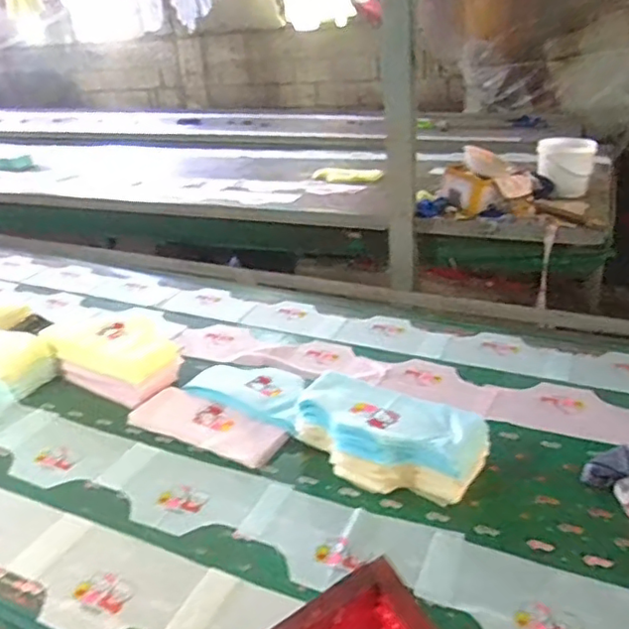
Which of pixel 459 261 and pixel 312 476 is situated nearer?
pixel 312 476

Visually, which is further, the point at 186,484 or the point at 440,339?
the point at 440,339

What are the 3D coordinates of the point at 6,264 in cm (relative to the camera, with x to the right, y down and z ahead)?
(-112.3, -18.3, 220.9)

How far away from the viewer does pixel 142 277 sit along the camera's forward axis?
6.475 ft

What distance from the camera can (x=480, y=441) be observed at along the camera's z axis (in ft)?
3.34

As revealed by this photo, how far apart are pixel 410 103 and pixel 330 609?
174.2 centimetres

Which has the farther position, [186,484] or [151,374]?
[151,374]

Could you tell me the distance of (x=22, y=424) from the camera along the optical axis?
1.25 m

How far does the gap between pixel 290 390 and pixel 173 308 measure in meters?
0.61

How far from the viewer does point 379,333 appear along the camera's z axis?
1543 millimetres

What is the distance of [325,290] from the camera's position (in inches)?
71.96

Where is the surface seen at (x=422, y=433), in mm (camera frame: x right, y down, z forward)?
(176, 193, 989)

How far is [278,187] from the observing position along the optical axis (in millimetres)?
2847

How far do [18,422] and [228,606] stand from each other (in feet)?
2.23

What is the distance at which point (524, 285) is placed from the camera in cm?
216.7

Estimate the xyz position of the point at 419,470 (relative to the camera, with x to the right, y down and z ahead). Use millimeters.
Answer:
(174, 259, 1007)

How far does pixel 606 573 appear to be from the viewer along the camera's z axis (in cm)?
86.7

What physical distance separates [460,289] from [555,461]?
4.266ft

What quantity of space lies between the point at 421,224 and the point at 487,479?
1299mm

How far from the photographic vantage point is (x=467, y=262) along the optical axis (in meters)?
2.24

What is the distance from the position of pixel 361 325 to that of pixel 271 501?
0.66 meters

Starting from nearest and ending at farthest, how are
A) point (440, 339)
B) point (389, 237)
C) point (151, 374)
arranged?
point (151, 374) < point (440, 339) < point (389, 237)

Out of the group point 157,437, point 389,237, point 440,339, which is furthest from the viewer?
point 389,237
